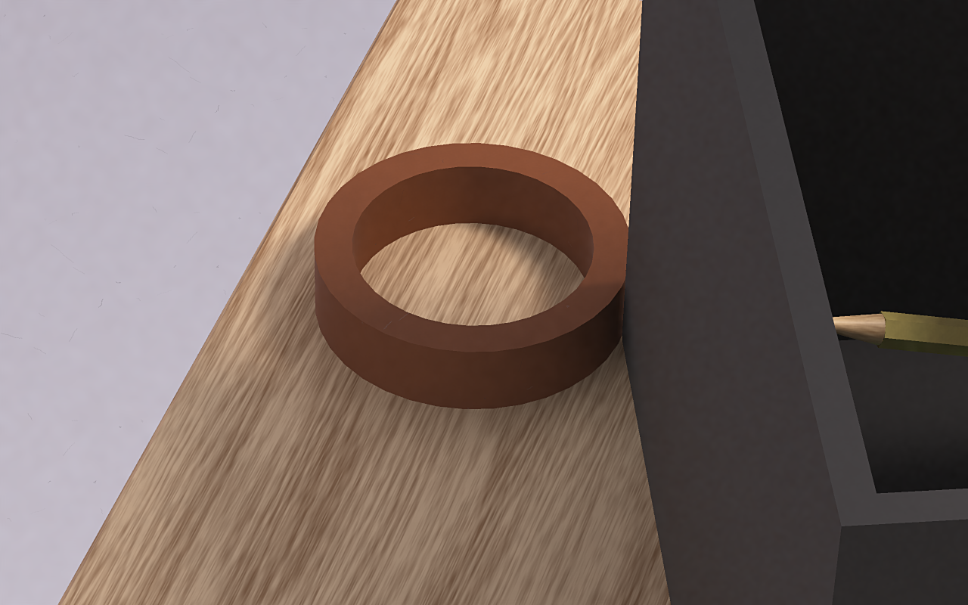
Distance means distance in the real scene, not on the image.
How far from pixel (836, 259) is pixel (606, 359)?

Around 79 millimetres, point to point.

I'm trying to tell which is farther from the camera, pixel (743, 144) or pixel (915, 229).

It would be pixel (915, 229).

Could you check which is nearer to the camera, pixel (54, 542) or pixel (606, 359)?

I'd say pixel (606, 359).

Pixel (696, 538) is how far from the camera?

Somewhere near 1009 millimetres.

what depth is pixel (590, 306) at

The camera is 1130 millimetres from pixel (590, 306).

